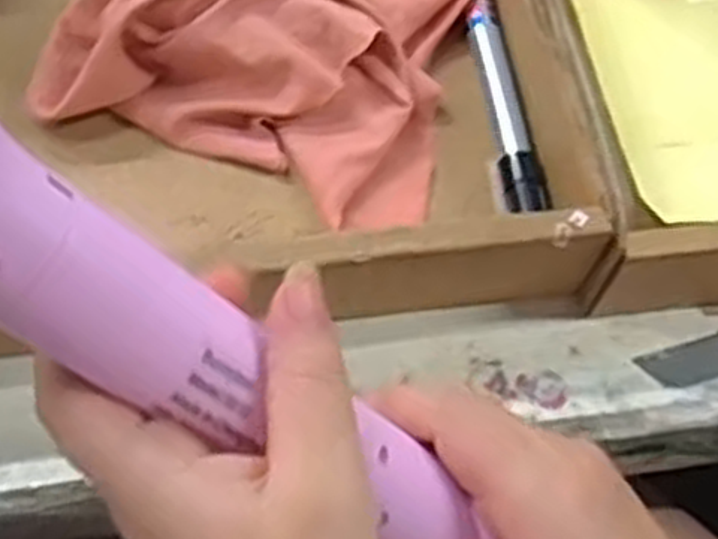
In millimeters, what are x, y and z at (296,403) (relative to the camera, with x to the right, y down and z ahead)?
(-16, 33, 277)

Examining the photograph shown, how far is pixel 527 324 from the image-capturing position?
45.7 centimetres

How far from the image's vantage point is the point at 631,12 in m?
0.522

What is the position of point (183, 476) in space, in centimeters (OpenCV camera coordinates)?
(-4.3, 5.0, 26.8)

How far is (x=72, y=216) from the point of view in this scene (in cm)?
25.4

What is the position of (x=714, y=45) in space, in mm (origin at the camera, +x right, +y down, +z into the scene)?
(162, -103, 516)

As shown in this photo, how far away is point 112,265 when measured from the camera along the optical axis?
25.9cm

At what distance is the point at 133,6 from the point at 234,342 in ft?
0.724

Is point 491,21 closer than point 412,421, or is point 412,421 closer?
point 412,421

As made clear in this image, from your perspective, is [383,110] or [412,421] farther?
[383,110]

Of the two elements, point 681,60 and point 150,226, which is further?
point 681,60

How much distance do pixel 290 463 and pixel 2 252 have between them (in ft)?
0.282

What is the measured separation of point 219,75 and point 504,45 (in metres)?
0.130

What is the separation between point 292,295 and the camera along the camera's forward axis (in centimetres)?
28.8

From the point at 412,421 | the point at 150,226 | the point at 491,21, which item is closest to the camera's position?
the point at 412,421

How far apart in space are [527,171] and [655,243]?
0.070 m

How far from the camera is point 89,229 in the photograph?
257 millimetres

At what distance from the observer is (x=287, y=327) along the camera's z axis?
286 mm

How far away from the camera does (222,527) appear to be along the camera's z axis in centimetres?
26.5

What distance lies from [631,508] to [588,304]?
135 mm

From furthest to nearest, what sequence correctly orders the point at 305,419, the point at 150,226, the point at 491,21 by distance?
the point at 491,21
the point at 150,226
the point at 305,419

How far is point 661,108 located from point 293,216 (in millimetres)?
174

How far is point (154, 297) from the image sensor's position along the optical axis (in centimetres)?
26.6
